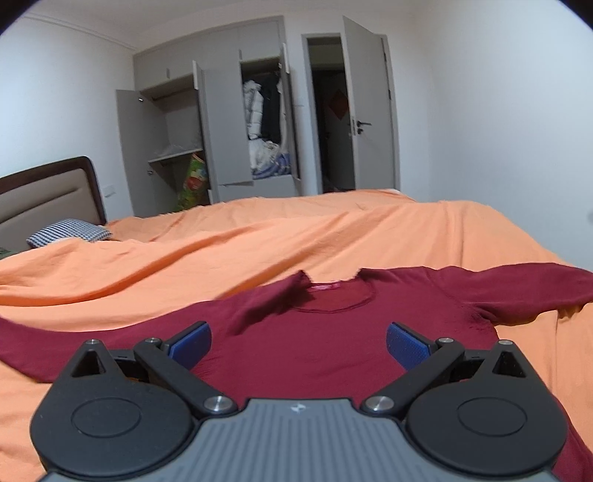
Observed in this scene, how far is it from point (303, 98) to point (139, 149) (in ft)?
5.924

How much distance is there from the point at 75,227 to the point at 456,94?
9.610ft

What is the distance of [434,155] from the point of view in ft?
8.109

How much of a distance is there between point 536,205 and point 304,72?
91.97 inches

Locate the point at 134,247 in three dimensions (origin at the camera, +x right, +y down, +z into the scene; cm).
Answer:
(-48.1, -1.7, 69.1)

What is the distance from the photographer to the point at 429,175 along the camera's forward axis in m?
2.680

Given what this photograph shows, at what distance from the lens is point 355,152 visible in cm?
214.7

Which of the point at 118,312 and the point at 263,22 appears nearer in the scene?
the point at 118,312

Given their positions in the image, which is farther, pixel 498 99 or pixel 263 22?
pixel 263 22

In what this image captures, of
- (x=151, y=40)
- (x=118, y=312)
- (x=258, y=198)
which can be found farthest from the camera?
(x=151, y=40)

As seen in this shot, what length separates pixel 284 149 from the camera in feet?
8.746

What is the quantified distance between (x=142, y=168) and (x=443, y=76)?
3131 millimetres

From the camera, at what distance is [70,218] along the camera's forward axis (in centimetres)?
134.8

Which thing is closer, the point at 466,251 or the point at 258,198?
the point at 466,251

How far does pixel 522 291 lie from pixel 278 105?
2.783m

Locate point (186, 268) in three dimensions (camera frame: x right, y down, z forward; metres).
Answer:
(-0.255, 0.033, 0.573)

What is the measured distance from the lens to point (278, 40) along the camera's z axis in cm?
216.7

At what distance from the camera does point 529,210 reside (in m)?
1.295

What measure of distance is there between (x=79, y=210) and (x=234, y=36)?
7.222 ft

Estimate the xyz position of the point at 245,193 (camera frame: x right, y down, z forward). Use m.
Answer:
(-0.584, -0.613, 2.755)

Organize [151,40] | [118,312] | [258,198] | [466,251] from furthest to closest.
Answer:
[151,40] > [258,198] > [466,251] > [118,312]

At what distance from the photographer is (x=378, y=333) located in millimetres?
325

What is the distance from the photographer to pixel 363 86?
2031 millimetres
